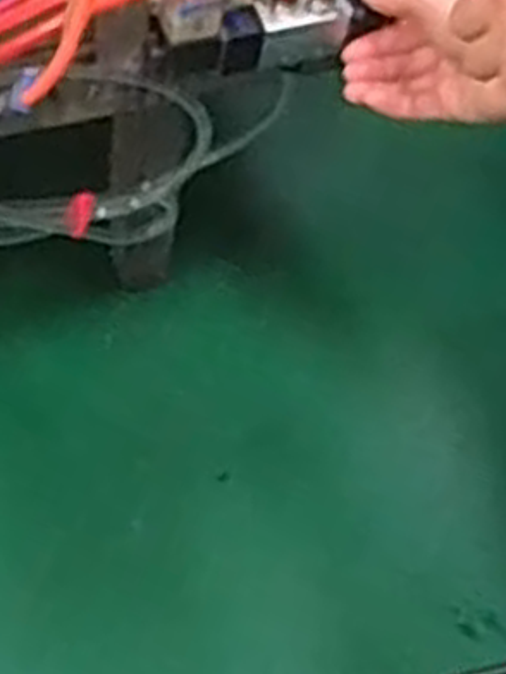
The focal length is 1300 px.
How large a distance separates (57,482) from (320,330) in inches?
9.03

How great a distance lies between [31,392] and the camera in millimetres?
924

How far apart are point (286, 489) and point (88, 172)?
26.0 cm

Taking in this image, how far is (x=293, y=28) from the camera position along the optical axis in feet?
2.310

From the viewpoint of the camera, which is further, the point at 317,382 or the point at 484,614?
the point at 317,382

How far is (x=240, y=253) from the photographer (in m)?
1.013

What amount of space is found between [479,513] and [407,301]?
0.184 metres

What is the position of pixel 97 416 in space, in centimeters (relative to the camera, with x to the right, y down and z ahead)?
(-11.0, 5.6, 91.7)

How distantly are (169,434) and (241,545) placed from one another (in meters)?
0.093

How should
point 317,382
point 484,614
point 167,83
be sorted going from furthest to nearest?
point 317,382 > point 484,614 > point 167,83

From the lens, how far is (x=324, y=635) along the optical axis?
84.6 centimetres

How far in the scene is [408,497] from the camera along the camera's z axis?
907 mm

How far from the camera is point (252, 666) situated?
0.832 meters

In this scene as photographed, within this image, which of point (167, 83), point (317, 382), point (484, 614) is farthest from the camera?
point (317, 382)

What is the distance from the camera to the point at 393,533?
892mm

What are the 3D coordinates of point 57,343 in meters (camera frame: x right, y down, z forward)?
(-0.142, 0.005, 0.945)

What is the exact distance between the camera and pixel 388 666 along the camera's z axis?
83.8 cm

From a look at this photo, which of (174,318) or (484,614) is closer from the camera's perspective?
(484,614)

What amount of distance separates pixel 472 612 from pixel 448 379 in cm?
18.0

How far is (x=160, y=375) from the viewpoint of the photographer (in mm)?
935

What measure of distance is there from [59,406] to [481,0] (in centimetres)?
50.8

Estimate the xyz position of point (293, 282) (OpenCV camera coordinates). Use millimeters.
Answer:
(31, -42, 1006)

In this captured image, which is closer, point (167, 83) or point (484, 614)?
point (167, 83)
